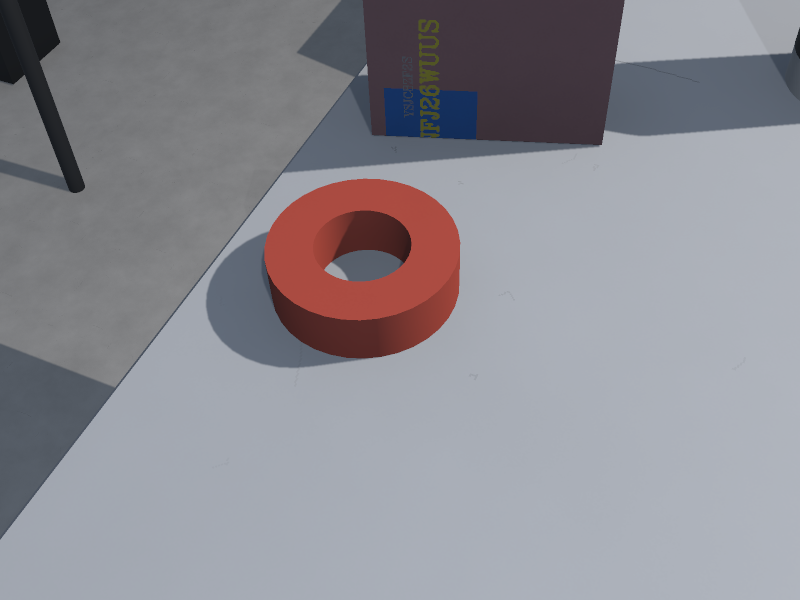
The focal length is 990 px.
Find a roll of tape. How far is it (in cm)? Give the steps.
Position in the image: (364, 306)
Edge pixels: (266, 269), (459, 269)
Size in the image = 459 - 266 = 193 px
Real size ≈ 6.1 cm
Depth = focal length × real size / size in the image = 990 × 6.1 / 193 = 31.3 cm
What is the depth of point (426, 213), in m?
0.33
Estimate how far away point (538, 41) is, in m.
0.34
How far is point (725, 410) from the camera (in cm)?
29.7
